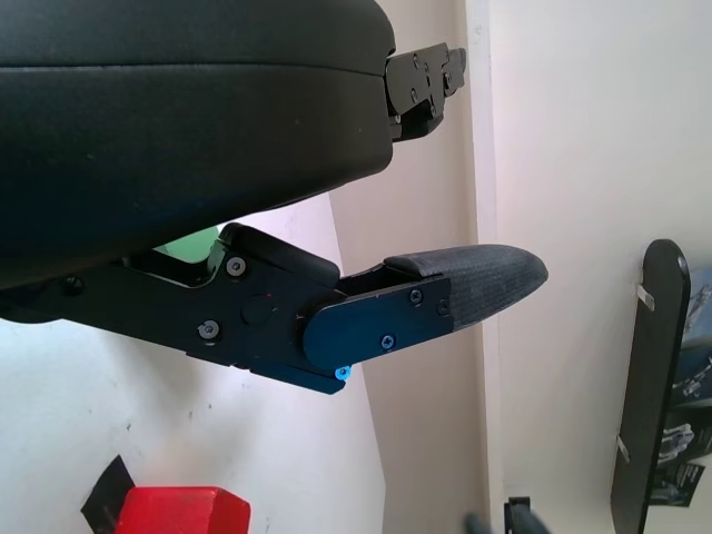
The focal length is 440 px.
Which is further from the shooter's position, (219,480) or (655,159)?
(655,159)

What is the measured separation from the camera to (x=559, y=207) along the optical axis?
637mm

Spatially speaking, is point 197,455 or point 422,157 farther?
point 422,157

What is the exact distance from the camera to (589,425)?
805mm

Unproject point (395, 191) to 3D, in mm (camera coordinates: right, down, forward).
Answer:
(59, -103, 628)

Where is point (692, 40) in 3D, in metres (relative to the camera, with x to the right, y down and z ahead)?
(0.420, -0.278, 0.539)

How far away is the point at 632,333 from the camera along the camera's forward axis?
71.8 centimetres

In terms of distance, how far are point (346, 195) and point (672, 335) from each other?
0.518 m

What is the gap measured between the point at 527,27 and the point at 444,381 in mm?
546

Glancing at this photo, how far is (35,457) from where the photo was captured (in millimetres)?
167

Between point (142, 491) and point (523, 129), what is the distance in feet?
1.935

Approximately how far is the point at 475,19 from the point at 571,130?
0.210m

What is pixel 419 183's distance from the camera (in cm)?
62.0

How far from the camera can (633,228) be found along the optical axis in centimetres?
64.3

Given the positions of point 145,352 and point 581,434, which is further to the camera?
point 581,434

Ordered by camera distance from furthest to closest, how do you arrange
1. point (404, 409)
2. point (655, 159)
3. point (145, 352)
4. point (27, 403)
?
point (404, 409) > point (655, 159) > point (145, 352) > point (27, 403)

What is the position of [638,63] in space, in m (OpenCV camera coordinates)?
(0.363, -0.256, 0.553)

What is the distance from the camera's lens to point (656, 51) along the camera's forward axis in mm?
546

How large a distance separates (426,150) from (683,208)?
38.5cm

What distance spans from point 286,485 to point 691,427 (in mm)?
775

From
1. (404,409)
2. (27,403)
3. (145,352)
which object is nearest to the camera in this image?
(27,403)

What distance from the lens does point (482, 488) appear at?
851 mm

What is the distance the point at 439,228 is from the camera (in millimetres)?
645
